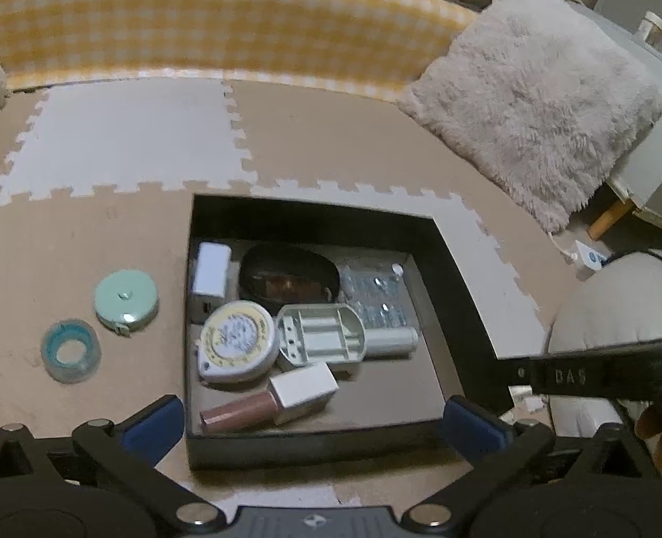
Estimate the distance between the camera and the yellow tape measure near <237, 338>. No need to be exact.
Roughly 243 mm from the viewpoint.
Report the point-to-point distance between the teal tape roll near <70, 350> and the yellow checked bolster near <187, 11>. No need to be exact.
My estimate is 483 mm.
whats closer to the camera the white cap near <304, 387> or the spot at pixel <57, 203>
That's the white cap near <304, 387>.
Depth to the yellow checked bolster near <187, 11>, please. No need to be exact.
Estimated at 450 mm.
